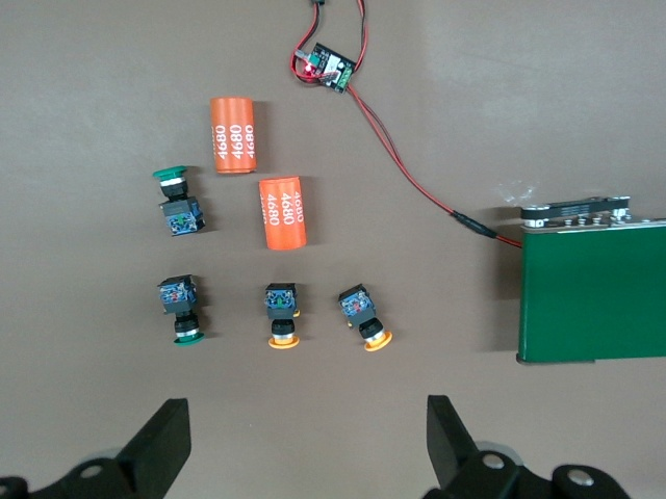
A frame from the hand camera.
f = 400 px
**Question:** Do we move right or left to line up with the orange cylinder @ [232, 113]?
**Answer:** left

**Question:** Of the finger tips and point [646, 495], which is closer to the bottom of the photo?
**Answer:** point [646, 495]

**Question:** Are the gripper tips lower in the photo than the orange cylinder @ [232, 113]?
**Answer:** yes

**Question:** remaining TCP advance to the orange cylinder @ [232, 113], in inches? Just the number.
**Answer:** 11.1

